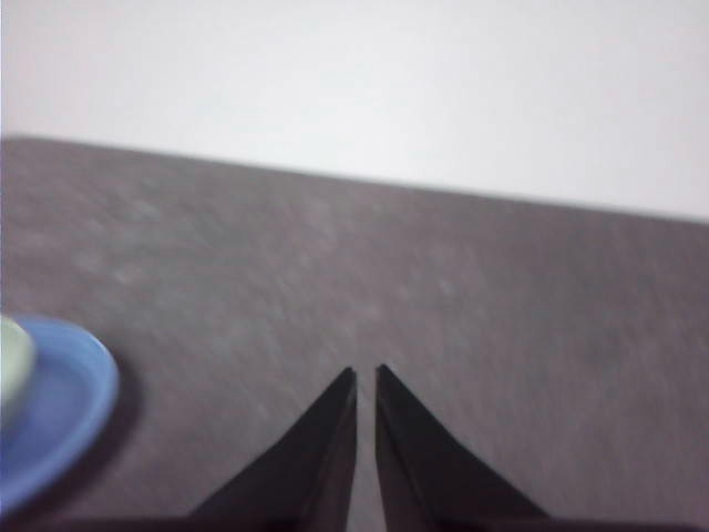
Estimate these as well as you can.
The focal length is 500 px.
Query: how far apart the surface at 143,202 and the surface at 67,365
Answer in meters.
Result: Best guess: 0.342 m.
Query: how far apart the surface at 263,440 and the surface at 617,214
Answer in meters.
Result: Best guess: 0.594 m.
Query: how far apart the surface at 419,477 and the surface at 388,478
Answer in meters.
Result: Best guess: 0.030 m.
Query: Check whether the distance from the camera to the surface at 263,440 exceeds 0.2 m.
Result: yes
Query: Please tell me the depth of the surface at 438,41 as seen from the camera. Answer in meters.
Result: I'd say 0.668 m.
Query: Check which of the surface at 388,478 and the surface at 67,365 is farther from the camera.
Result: The surface at 67,365, it's more distant.
